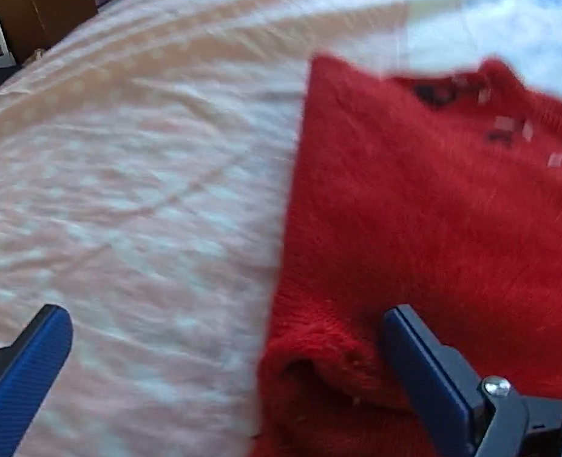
The distance from the camera to the sleeve cuff at (314, 363) is 10 centimetres.
Measured from the camera, the pink dotted sheet at (53, 176) sits behind the surface at (300, 260) by 5 centimetres.
The extra depth of the surface at (445, 57) over the surface at (180, 235) is 10 centimetres.
The estimated depth of the surface at (151, 54) from the camera is 22 centimetres.
